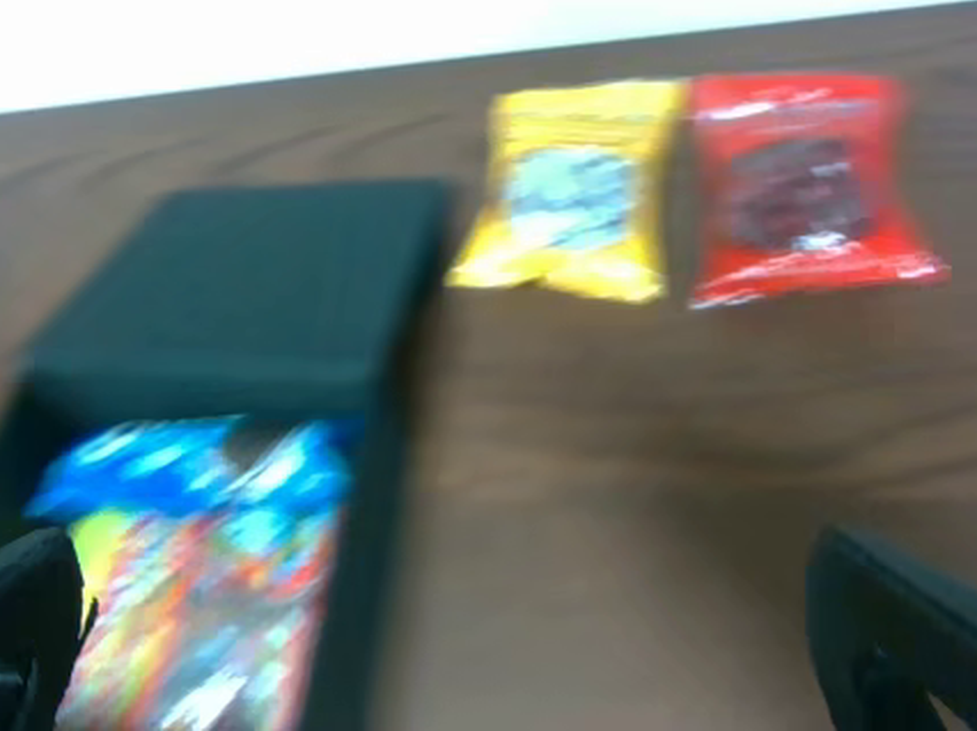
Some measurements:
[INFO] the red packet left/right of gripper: Right.
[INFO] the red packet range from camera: 15.7 in.
